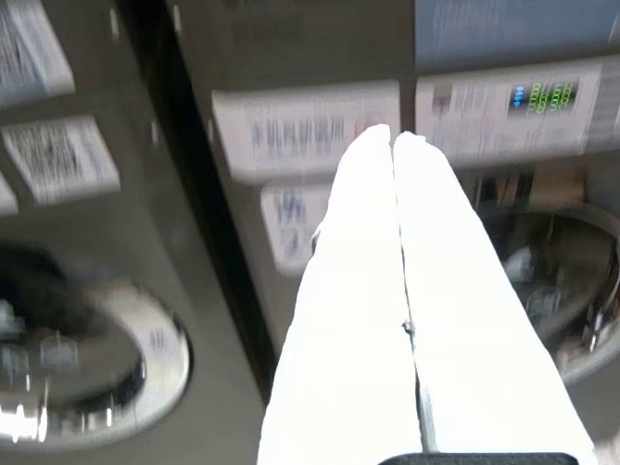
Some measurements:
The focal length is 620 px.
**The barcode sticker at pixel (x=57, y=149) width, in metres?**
~0.097 metres.

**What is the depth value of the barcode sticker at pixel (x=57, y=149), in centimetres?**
~64.2 centimetres.

